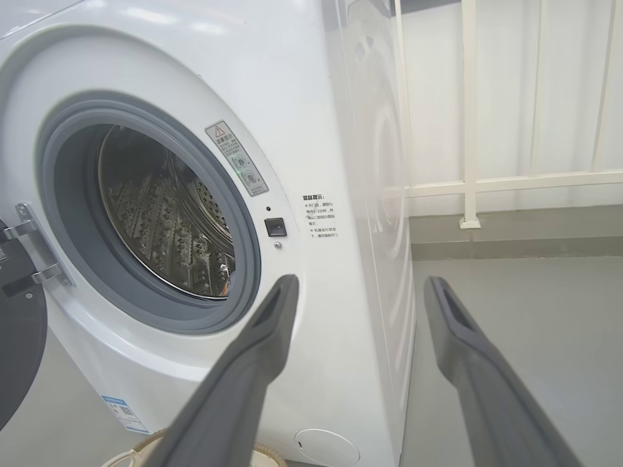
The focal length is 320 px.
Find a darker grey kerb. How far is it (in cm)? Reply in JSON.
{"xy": [174, 312], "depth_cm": 50.8}
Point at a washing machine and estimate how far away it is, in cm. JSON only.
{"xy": [152, 198], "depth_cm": 55.6}
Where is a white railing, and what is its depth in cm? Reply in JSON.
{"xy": [474, 185], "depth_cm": 115.1}
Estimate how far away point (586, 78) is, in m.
0.940
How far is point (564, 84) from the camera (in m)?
0.964
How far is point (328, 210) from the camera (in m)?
0.313
